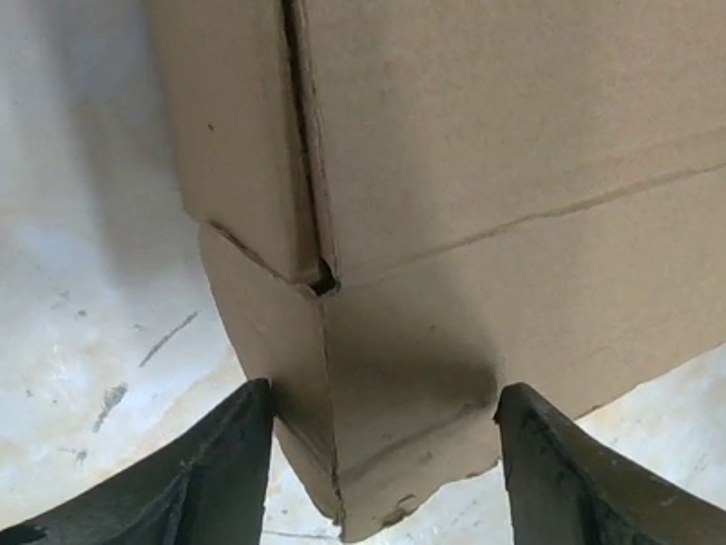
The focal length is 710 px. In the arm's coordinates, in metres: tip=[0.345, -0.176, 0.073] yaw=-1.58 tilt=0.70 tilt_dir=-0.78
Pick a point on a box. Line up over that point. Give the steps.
Box: pixel (540, 129)
Where the gripper would land: (395, 401)
Gap right in the image ≈ 0.020 m
Gap up in the image ≈ 0.056 m
Image right, in the arm's axes = (cos(yaw), sin(yaw)) = (cos(-1.58), sin(-1.58)) = (-0.009, -1.000)
Image up, in the arm's axes = (-sin(yaw), cos(yaw)) = (1.000, -0.009)
Move = gap right * image right + gap up * image up = 0.020 * (-0.009, -1.000) + 0.056 * (1.000, -0.009) = (0.056, -0.021) m
New position = tip + move = (0.345, -0.176) + (0.056, -0.021) = (0.401, -0.197) m
Length of the move = sqrt(0.056^2 + (-0.021)^2) = 0.060 m
Lined up already (within 0.02 m)? 0.060 >= 0.02, so no
